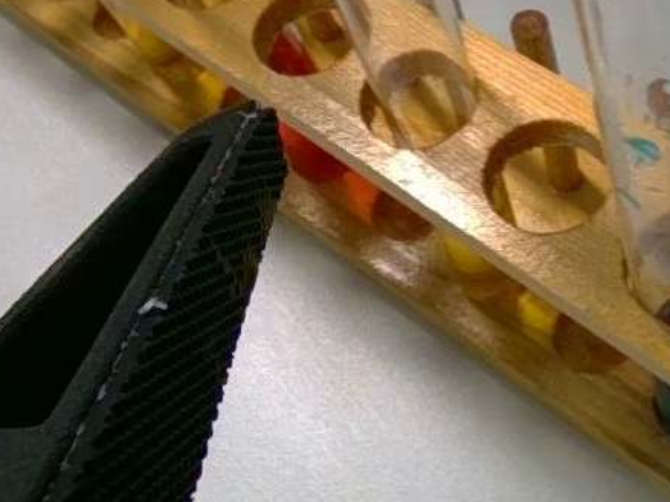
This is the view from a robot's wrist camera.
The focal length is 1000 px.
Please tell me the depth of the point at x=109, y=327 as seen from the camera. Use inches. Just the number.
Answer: 3.8
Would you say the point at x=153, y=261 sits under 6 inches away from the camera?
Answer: yes
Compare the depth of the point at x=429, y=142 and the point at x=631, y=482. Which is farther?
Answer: point at x=631, y=482
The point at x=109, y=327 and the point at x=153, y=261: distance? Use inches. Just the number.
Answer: 0.4
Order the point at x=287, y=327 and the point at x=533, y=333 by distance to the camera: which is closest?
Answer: point at x=533, y=333
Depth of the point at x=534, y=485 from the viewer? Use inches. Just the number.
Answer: 9.0
